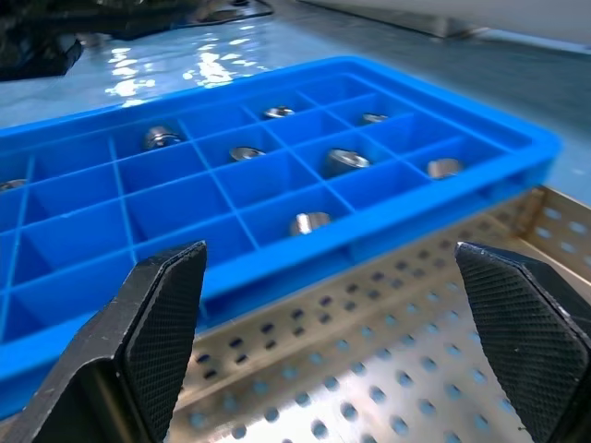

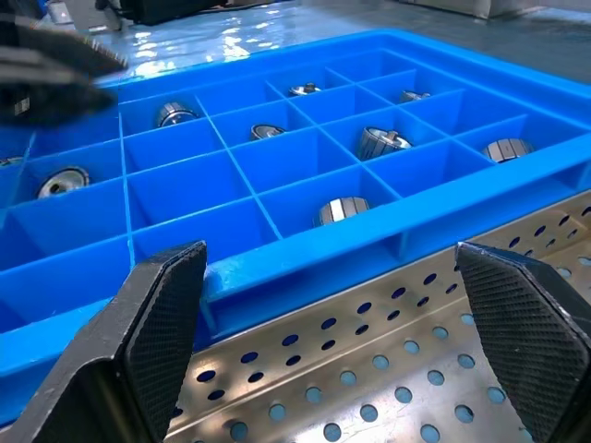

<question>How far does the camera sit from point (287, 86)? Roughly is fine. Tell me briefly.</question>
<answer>Maybe 0.30 m.</answer>
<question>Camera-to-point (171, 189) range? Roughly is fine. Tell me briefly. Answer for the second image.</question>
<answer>Approximately 0.19 m.</answer>
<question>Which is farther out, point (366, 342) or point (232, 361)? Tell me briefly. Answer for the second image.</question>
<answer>Farther: point (366, 342)</answer>
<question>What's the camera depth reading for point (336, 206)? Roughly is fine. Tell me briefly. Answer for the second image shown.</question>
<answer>Somewhere near 0.16 m.</answer>
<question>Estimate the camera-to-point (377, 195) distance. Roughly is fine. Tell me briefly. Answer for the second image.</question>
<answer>0.17 m, roughly.</answer>
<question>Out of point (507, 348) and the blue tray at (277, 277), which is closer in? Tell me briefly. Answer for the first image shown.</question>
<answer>It looks like point (507, 348) is nearer.</answer>
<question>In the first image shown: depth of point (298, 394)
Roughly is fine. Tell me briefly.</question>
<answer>About 0.16 m from the camera.</answer>
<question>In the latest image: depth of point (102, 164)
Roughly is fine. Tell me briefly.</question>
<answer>Around 0.22 m.</answer>
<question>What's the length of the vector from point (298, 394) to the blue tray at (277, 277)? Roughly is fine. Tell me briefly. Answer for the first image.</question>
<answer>Roughly 0.06 m.</answer>
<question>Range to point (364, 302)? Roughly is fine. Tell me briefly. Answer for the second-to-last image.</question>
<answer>0.19 m or so.</answer>
